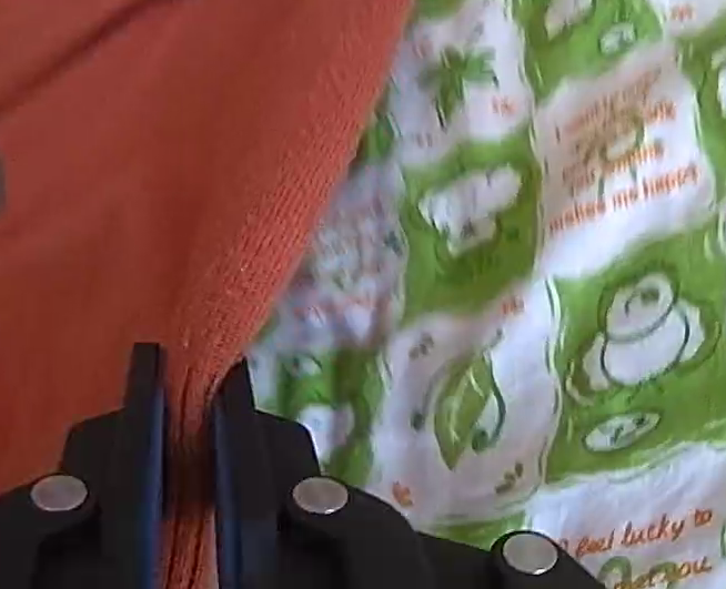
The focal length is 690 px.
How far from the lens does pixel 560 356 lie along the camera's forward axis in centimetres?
13.2

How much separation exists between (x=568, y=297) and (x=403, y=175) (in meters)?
0.060

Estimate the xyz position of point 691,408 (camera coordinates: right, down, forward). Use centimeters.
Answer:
(6.2, 2.3, 11.5)

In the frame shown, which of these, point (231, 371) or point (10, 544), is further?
point (231, 371)

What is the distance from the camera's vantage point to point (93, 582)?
0.070 m

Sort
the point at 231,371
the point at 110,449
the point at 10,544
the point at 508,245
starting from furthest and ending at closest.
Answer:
the point at 508,245 > the point at 231,371 > the point at 110,449 > the point at 10,544

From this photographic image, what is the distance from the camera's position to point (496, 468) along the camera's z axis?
0.134 m

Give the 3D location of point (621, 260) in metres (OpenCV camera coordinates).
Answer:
(0.052, -0.005, 0.130)

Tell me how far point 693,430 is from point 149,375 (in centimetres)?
9.7

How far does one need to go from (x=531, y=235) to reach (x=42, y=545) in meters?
0.112

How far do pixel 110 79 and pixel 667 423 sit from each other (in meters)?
0.307

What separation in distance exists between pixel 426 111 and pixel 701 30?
0.252ft

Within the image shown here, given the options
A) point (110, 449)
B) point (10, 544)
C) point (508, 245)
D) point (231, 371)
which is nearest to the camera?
point (10, 544)

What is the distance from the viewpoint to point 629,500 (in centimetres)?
11.7

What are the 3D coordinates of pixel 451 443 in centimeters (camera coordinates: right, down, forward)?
(1.9, 3.1, 14.1)

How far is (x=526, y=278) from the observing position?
0.141 m

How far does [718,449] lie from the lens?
0.362 feet

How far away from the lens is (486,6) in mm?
178

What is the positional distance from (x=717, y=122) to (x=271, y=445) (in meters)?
0.106

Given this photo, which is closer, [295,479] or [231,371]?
[295,479]

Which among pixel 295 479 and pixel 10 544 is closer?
pixel 10 544

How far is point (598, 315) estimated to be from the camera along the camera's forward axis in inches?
5.10

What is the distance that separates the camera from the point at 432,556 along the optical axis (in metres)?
0.081
